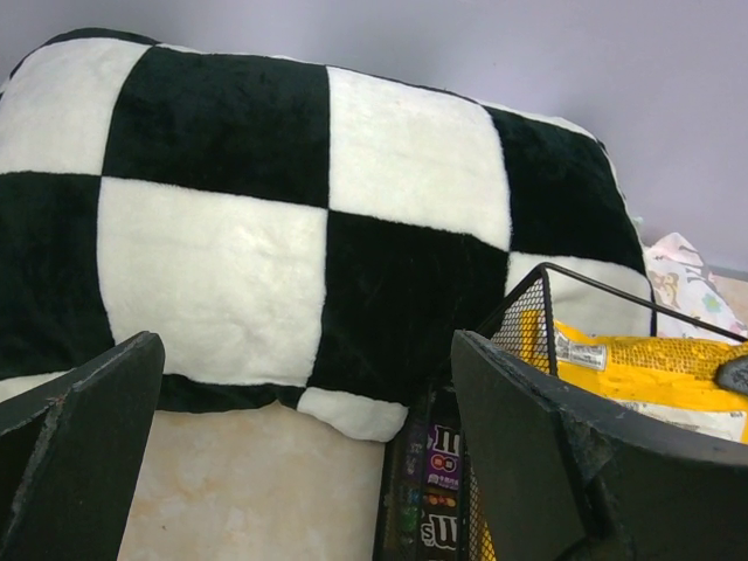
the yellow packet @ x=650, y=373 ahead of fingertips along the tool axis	58 millimetres.
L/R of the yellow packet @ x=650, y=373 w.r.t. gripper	Right.
